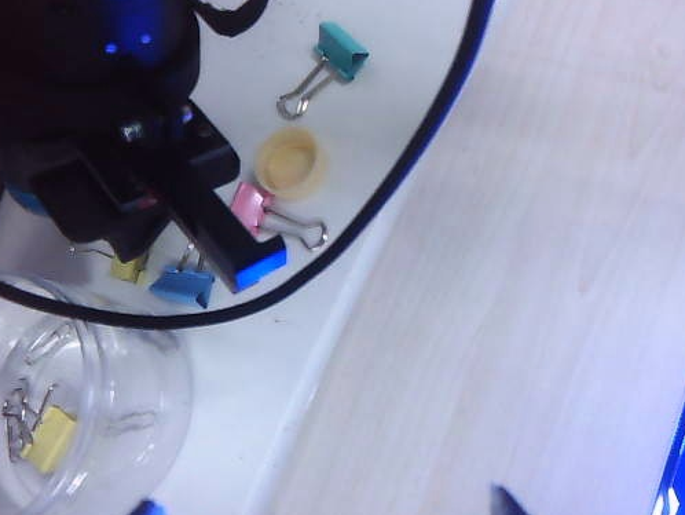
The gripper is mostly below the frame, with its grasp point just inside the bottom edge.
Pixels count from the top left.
Determine whether the gripper is lined up with the pink clip at pixel [253, 208] to a tolerance of 3 centimeters. Return a boolean. -> false
Find: distance between gripper tips and the teal clip at pixel [334, 59]. -> About 24.8 centimeters from the teal clip at pixel [334, 59].
How far away is the pale round cap from the hand's fingertips? -> Around 22.0 centimeters to the pale round cap.
